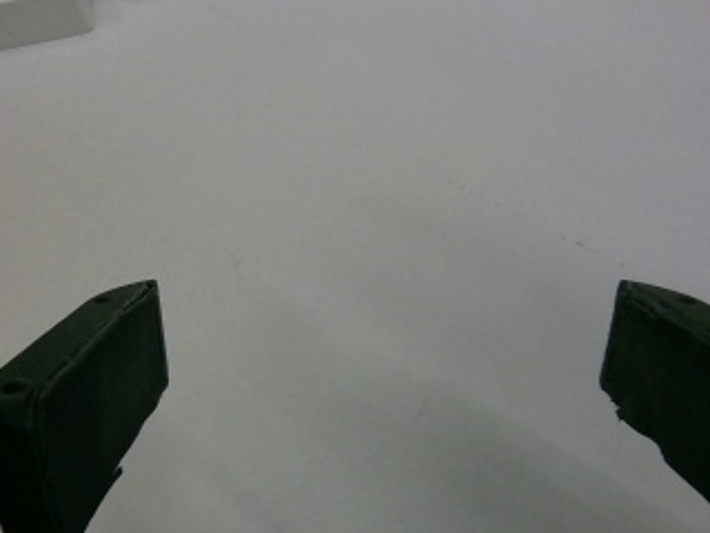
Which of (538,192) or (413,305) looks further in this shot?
(538,192)

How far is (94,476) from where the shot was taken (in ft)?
0.224

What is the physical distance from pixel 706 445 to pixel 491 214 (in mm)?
114

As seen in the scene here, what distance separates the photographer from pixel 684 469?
77 mm

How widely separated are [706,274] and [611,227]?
32 millimetres

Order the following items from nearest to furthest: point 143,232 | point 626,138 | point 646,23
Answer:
point 143,232 < point 626,138 < point 646,23

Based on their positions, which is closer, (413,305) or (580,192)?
(413,305)

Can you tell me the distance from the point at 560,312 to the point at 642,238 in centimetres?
4.6

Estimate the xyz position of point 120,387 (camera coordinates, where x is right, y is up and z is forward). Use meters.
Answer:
(-0.037, -0.019, 0.075)

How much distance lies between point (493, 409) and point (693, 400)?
63mm

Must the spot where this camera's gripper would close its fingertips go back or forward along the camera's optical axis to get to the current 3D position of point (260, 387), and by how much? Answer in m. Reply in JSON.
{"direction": "forward", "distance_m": 0.025}

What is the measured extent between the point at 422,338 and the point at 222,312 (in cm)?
6.4

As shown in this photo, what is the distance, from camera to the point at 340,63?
24.4cm

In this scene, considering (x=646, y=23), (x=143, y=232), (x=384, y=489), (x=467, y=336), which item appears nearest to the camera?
(x=384, y=489)

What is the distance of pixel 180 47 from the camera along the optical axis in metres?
0.258

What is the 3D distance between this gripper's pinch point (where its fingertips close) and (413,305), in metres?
0.044

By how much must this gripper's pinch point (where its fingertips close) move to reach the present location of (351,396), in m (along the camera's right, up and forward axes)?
(-0.006, -0.030, 0.023)

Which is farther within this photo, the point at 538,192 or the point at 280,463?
the point at 538,192

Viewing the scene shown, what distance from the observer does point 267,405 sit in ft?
0.442

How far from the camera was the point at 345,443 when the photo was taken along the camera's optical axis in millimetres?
128

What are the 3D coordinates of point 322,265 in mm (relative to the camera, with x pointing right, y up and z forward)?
(-11, 0, 165)

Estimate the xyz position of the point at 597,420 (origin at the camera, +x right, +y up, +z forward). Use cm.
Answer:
(6.5, -4.1, 13.0)

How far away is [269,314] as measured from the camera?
15.3 centimetres

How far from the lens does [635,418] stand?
0.086 m

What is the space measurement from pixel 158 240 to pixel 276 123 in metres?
0.078

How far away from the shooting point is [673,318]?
0.077 meters

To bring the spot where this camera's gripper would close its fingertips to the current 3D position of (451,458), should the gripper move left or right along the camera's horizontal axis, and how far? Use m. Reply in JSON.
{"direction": "right", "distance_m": 0.020}
